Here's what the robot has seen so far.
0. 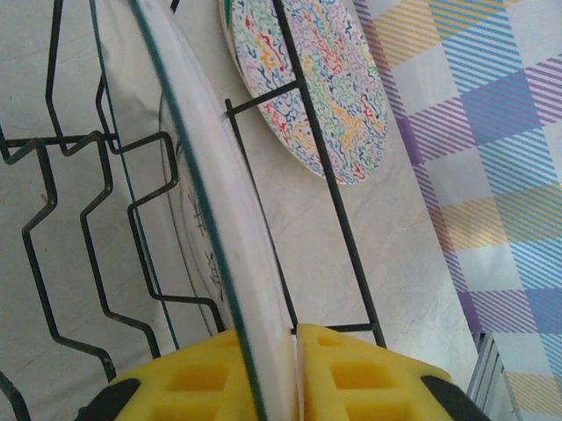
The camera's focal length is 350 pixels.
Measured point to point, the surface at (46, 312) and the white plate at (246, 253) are 19cm apart.
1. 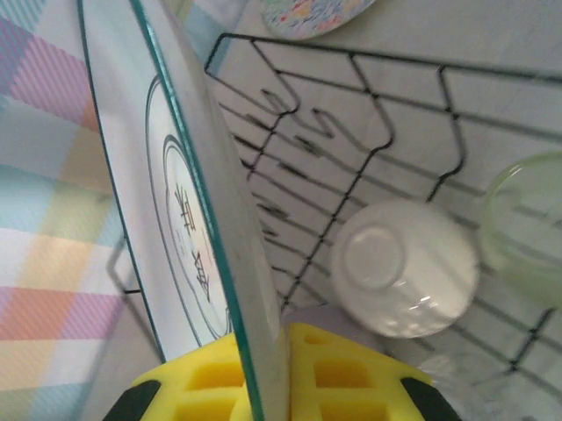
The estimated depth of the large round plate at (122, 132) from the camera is 18cm.
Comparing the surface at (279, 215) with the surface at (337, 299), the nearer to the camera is the surface at (337, 299).
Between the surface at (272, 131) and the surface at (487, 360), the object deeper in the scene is the surface at (272, 131).
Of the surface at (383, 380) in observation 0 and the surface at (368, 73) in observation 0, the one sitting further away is the surface at (368, 73) in observation 0.
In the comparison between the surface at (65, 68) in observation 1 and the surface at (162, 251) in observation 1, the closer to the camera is the surface at (162, 251) in observation 1.
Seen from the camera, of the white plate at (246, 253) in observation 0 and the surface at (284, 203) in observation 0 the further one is the surface at (284, 203) in observation 0.
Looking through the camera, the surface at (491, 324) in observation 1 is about 27cm away.
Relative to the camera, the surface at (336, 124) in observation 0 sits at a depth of 39cm.
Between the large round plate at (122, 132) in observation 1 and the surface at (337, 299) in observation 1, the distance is 26cm.
